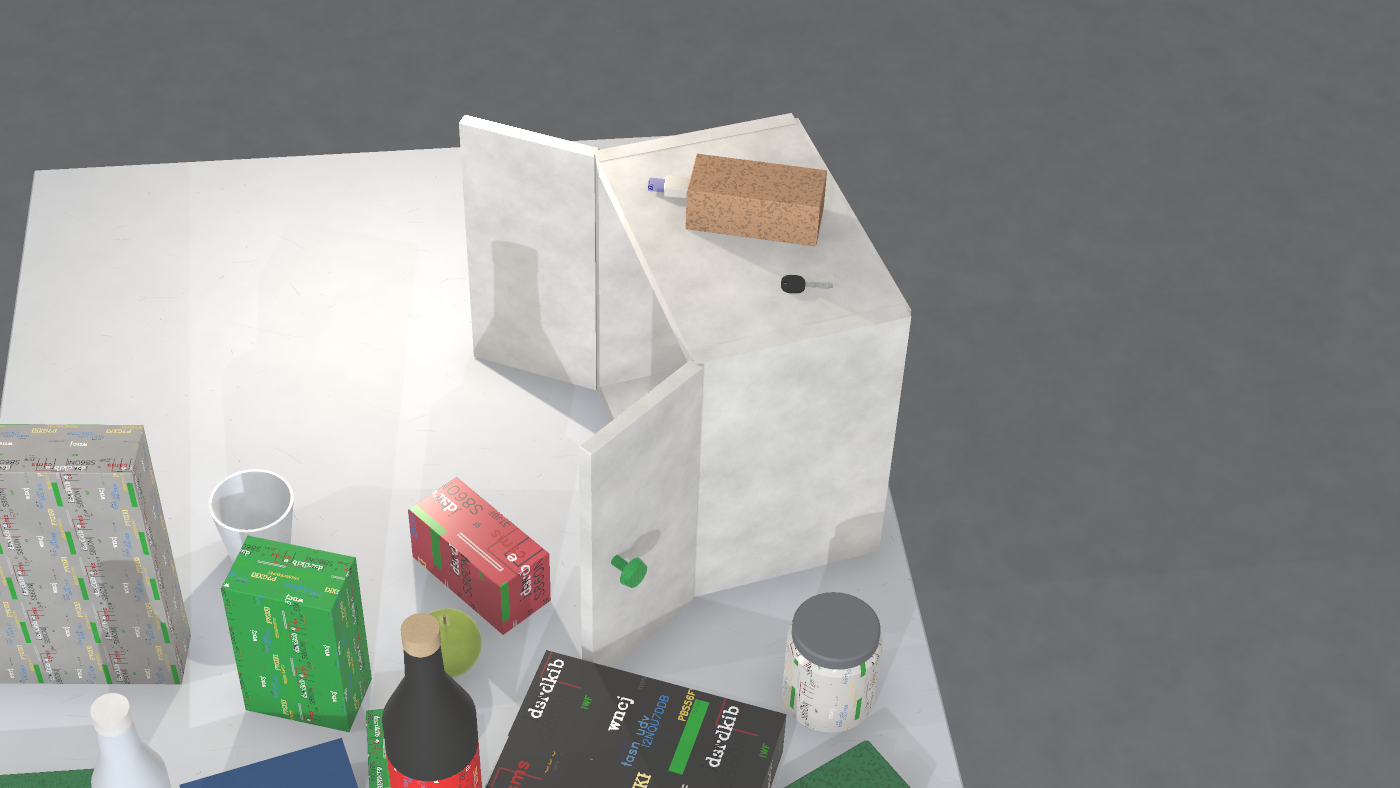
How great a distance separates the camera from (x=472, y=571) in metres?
2.00

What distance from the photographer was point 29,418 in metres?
2.21

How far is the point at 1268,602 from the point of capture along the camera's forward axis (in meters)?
3.19

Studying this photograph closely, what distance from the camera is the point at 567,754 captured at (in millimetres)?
1865

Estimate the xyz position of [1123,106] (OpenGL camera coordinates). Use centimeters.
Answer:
(79.2, 53.8, -401.3)

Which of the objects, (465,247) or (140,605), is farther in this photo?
(465,247)

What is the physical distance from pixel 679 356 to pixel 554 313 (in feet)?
0.47

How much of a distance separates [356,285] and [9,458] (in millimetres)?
638

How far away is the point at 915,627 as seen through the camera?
2050 mm

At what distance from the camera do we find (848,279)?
1.92m

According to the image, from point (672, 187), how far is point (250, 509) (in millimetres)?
520

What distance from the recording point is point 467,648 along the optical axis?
6.429 ft

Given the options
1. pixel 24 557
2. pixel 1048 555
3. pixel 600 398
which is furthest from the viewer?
pixel 1048 555

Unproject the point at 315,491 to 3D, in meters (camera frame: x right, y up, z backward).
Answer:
(-0.385, -0.098, -2.148)

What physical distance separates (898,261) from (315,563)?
78.38 inches

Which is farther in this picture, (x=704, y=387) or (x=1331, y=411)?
(x=1331, y=411)

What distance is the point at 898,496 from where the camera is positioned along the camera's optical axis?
331.2 centimetres
